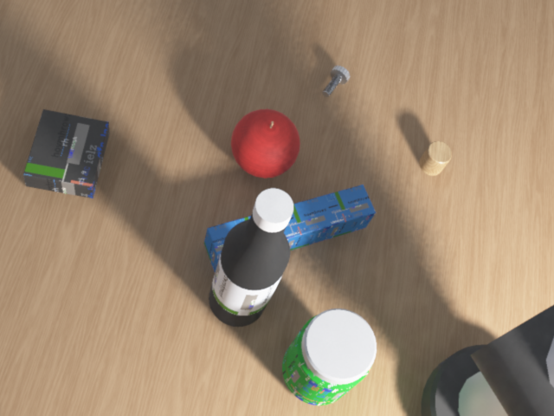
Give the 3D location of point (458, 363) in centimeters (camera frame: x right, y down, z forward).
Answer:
(18.5, 15.9, 78.3)

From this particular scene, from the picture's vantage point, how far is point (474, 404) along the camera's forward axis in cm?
72.6

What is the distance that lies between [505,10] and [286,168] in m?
0.430

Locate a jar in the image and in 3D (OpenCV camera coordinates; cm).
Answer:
[329,356], at (4.7, 13.3, 69.2)

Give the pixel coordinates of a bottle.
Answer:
(252, 261)

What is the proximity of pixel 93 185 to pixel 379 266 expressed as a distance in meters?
0.319

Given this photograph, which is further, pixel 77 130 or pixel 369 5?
pixel 369 5

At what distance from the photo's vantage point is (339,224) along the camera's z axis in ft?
2.690

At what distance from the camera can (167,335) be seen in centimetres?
78.0

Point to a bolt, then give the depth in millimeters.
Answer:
(338,78), 930 millimeters

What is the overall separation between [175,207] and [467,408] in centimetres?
36.6

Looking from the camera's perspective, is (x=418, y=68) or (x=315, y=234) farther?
(x=418, y=68)

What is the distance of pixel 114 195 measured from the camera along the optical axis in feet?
2.737

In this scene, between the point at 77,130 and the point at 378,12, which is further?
the point at 378,12

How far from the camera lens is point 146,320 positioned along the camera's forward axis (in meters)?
0.783

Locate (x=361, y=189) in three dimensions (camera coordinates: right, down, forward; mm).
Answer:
(92, -20, 840)

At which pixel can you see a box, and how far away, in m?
(67, 153), 0.815 m

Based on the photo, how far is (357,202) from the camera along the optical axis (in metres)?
0.832

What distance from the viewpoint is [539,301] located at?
2.849 feet

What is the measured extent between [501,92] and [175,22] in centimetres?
42.2

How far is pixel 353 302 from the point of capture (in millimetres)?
829
